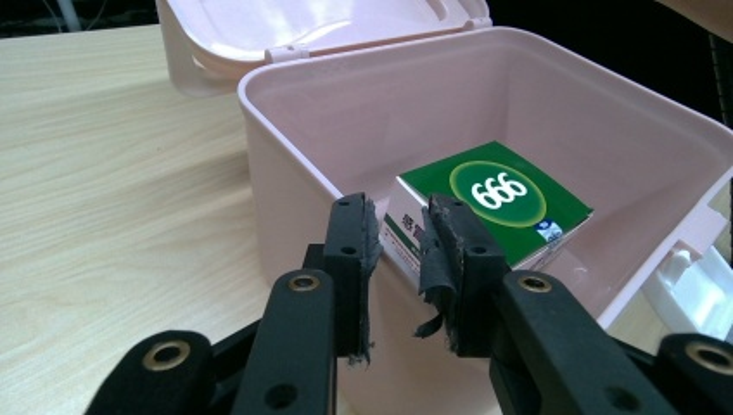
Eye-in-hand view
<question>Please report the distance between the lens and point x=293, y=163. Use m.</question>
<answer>It's about 0.119 m away.</answer>
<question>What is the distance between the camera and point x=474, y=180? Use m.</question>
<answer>Maybe 0.210 m.</answer>
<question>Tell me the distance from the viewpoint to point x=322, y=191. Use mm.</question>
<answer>Point x=322, y=191 sits about 106 mm away.</answer>
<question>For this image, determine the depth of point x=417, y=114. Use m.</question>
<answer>Close to 0.254 m.</answer>
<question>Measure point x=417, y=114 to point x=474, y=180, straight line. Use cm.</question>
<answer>6.9 cm or so.</answer>
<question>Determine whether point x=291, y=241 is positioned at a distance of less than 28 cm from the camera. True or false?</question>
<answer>true</answer>
